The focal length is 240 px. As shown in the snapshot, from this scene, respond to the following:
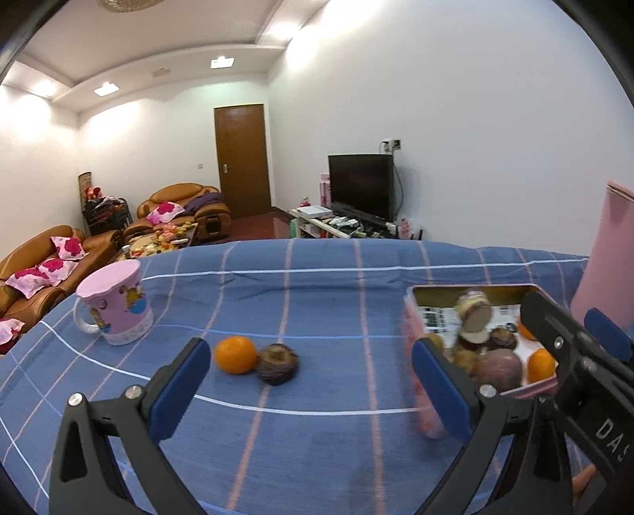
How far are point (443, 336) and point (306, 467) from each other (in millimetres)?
186

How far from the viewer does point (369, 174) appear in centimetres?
154.4

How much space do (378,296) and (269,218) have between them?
397.0cm

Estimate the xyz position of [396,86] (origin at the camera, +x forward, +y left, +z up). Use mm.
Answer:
(1203, -575, 1232)

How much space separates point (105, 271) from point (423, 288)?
39.7 cm

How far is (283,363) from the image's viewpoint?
0.19 m

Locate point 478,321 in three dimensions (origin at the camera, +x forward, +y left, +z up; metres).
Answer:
(0.177, -0.151, -0.045)

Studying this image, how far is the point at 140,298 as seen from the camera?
0.25m

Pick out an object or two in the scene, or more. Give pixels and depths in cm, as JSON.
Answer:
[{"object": "table", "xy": [317, 285], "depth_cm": 29.1}, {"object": "brown wrinkly fruit", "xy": [277, 363], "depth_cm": 19.3}, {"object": "pink mug", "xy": [115, 306], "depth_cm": 21.4}]

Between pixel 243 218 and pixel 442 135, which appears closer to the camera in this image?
pixel 442 135

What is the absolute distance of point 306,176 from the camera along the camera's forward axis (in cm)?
286.0

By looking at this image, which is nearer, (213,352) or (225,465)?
(225,465)

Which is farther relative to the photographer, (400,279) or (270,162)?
(270,162)

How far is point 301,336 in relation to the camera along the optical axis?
0.823 feet

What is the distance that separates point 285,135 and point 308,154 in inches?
35.64

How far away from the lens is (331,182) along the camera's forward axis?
6.580 feet

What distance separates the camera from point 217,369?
0.21 metres

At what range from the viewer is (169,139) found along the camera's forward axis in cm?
309.6
